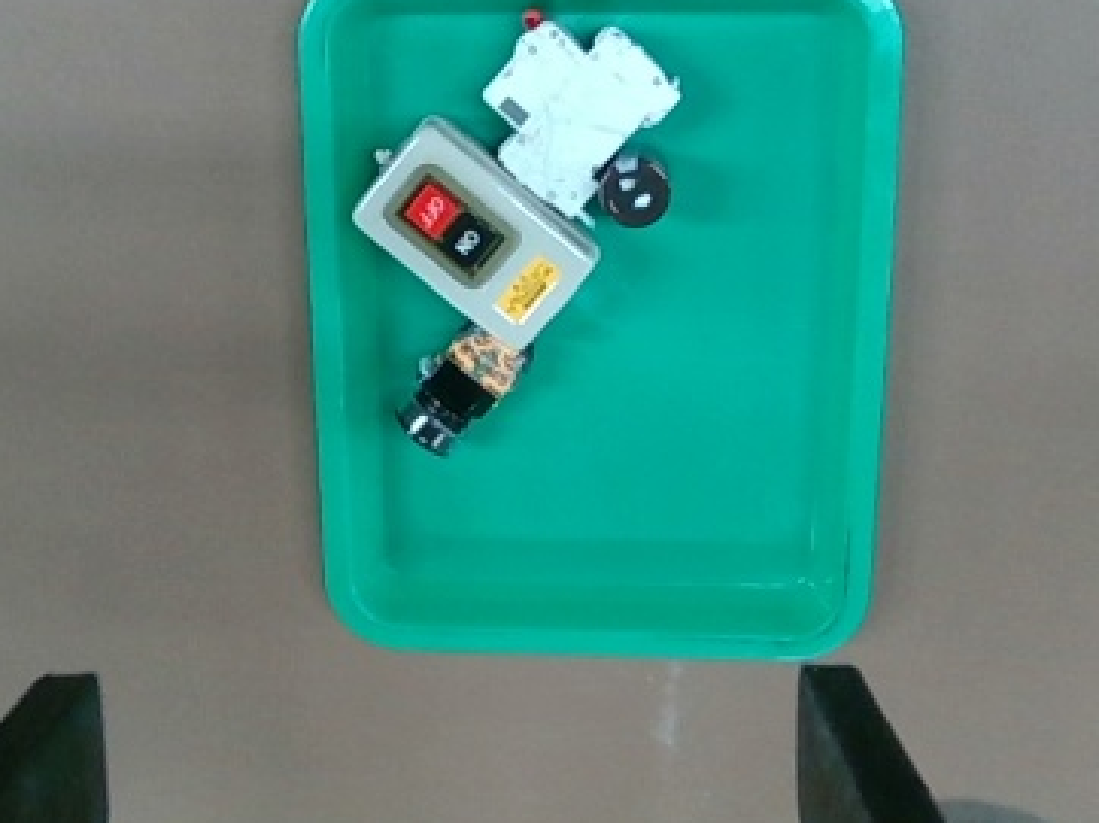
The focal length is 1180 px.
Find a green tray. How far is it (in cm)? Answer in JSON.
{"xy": [666, 493], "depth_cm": 58.2}
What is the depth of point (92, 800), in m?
0.146
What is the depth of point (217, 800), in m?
0.640
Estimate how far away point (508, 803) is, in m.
0.628
